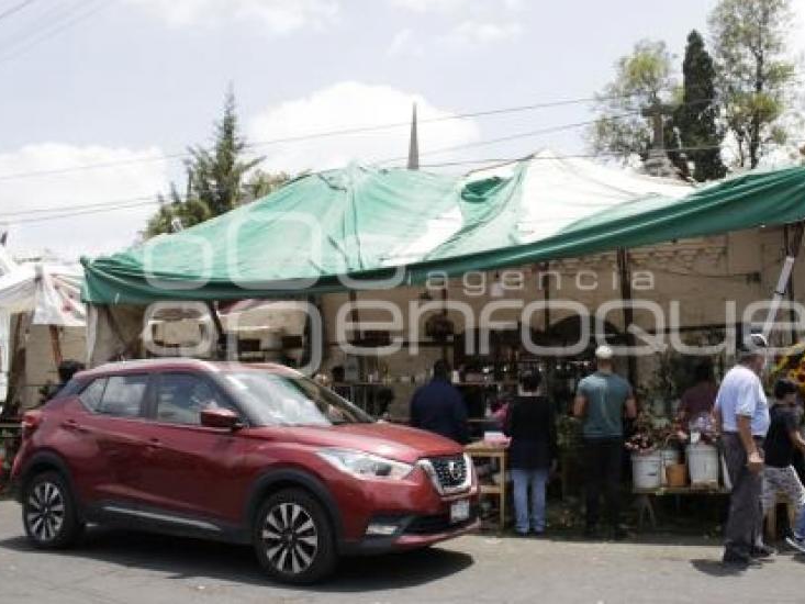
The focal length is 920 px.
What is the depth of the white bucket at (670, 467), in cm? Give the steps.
Endpoints: (670, 448), (672, 486)
Actual span ≈ 39.3 cm
Span in pixels = √((672 - 670)² + (486 - 448)²) = 38 px
Distance from the camera = focal length × actual span / span in pixels = 920 × 39.3 / 38 = 951.5 cm
